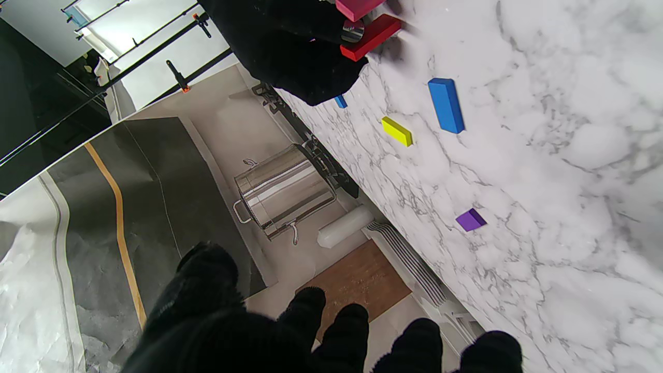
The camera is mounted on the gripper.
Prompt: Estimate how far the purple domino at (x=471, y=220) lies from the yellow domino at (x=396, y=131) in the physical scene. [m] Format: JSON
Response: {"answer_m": 0.126}

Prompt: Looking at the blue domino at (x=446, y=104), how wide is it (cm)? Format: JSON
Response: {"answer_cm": 1.9}

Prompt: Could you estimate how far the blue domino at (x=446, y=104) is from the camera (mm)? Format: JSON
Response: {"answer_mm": 213}

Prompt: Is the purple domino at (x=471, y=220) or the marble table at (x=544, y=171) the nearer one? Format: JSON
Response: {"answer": "marble table"}

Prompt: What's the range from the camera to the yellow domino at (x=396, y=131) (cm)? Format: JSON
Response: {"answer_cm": 32.1}

